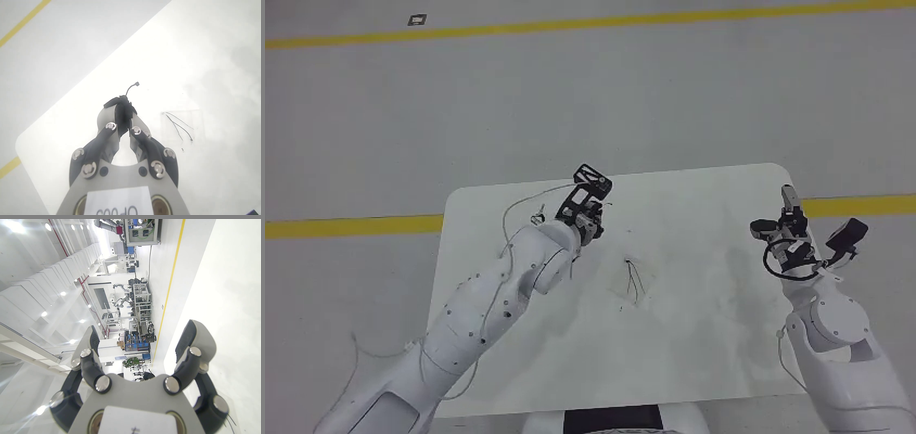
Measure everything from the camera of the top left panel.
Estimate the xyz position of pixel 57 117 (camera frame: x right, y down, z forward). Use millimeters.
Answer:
(-260, 39, 345)

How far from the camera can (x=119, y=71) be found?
0.323 metres

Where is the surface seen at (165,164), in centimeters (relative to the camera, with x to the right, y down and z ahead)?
(3.0, 4.3, 6.8)

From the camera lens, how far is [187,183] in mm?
259

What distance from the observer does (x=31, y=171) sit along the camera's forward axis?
13.12 inches

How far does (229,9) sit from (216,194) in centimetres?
54.7

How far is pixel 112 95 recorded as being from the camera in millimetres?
319

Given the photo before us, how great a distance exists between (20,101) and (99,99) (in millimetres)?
466

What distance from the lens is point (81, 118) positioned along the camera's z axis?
1.082 feet

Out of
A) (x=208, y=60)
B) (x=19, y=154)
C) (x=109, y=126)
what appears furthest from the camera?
(x=19, y=154)

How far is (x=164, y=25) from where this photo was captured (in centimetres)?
31.1

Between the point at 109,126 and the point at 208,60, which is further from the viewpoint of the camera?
the point at 208,60

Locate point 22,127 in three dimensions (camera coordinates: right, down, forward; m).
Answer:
(-0.496, 0.099, 0.438)

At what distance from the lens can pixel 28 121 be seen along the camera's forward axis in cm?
43.9

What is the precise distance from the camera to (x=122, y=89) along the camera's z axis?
0.315 meters

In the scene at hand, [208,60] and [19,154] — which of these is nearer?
[208,60]

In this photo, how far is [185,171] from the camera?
262mm

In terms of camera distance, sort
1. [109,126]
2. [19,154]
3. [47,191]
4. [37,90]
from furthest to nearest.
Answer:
[37,90]
[19,154]
[47,191]
[109,126]

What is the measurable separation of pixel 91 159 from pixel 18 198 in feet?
1.850

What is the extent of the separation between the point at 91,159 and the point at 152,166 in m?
0.044

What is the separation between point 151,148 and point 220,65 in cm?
36.9

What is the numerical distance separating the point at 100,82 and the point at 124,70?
3.84 inches
